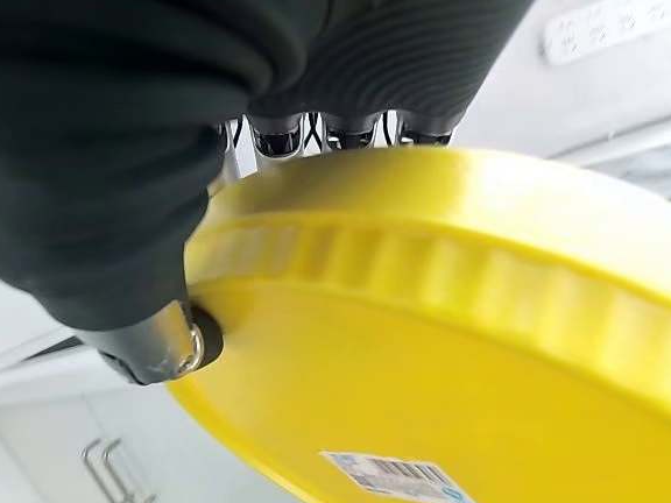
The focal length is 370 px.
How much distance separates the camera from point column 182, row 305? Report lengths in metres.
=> 0.08 metres
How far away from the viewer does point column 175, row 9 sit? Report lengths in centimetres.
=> 4 centimetres
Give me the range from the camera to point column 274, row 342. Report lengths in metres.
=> 0.12 metres
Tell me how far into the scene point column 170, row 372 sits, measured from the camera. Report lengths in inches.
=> 4 inches
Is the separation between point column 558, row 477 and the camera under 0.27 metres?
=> Yes
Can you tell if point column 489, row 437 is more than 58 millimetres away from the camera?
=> Yes
